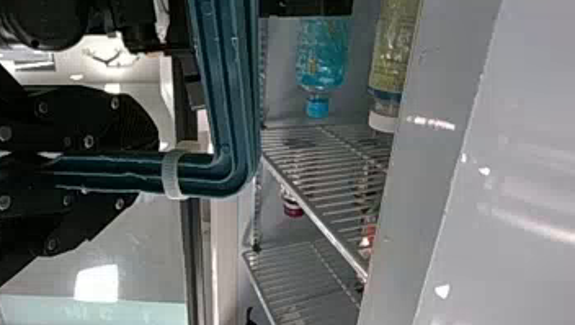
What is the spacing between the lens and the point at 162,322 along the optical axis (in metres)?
0.81

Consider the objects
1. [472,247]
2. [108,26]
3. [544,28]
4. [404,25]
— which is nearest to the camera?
[544,28]

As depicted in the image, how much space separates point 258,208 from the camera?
0.71 meters

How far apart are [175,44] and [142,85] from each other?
266 mm

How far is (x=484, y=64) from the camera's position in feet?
0.47

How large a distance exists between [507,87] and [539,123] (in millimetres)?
18

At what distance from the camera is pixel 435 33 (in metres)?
0.16

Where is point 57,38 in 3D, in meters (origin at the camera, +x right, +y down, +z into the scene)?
(-0.243, -0.132, 0.359)

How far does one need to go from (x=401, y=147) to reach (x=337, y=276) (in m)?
0.60

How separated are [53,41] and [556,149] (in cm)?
43.1

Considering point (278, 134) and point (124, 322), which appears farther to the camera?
point (124, 322)

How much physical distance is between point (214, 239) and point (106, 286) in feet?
0.94

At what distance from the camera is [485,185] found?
0.503ft

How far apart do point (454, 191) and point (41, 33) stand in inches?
16.01

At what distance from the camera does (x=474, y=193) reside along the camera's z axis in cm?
15.8

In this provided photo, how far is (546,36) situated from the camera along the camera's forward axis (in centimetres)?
12.8

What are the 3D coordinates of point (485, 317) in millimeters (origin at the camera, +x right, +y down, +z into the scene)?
(90, 71, 165)

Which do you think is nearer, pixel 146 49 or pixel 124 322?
pixel 146 49

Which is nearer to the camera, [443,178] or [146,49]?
[443,178]

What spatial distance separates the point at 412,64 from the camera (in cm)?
17.5

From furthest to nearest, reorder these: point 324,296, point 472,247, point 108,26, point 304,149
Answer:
point 324,296, point 304,149, point 108,26, point 472,247

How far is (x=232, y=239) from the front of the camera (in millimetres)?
725

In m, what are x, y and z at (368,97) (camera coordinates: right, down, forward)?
(0.166, -0.135, 0.741)
